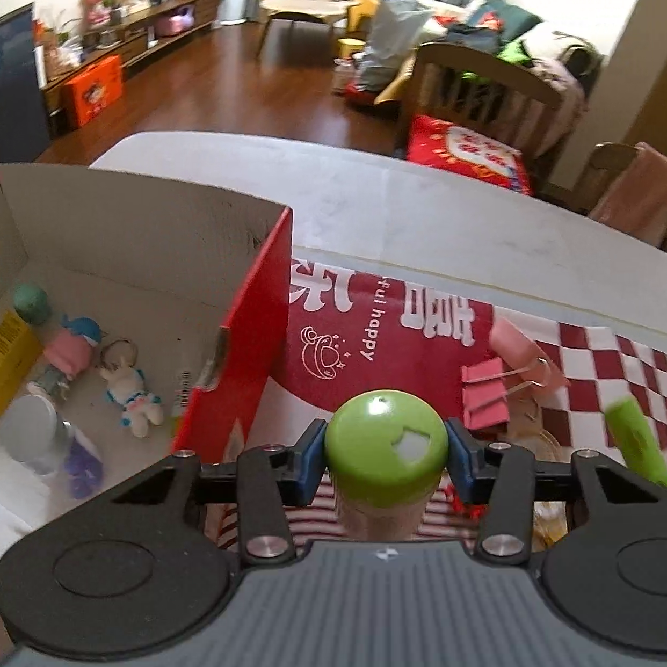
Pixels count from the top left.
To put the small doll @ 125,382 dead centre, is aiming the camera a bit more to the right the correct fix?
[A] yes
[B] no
[B]
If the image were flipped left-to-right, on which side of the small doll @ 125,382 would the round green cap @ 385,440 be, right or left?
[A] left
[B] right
[A]
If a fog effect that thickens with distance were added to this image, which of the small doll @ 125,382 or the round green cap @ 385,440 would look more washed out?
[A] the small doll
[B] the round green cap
[A]
